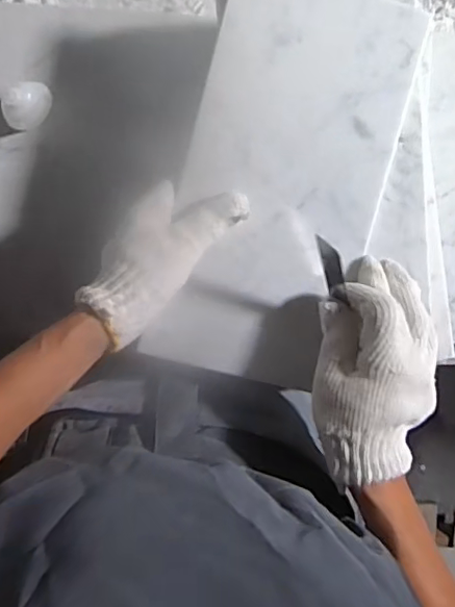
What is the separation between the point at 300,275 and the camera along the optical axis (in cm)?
44.0

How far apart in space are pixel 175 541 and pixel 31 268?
0.353 metres

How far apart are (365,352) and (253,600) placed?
184 mm

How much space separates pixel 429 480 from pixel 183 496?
1364mm

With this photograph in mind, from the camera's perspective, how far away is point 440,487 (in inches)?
59.47

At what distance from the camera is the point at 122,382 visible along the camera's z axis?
49.7 centimetres

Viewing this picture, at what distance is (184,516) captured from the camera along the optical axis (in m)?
0.294

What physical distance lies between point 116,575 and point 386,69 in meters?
0.364

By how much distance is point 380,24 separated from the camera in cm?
40.4

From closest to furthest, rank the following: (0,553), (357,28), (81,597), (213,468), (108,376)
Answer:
1. (81,597)
2. (0,553)
3. (213,468)
4. (357,28)
5. (108,376)

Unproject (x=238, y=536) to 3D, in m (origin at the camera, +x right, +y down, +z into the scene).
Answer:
(0.006, 0.110, 0.287)

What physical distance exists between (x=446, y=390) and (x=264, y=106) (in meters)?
1.227

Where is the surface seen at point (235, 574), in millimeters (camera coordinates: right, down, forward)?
(4, 119, 267)

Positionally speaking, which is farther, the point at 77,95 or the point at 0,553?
the point at 77,95

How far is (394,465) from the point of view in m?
0.403

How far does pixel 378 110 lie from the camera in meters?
0.417

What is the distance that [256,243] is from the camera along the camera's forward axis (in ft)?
1.438

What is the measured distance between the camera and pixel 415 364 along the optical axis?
41.1 cm

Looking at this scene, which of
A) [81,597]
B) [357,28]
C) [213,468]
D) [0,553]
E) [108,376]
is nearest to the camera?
[81,597]

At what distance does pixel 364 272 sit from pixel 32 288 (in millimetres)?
316

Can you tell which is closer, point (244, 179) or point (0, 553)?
point (0, 553)

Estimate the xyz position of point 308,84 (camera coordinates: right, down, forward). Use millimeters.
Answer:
(60, -161, 414)

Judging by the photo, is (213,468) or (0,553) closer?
(0,553)
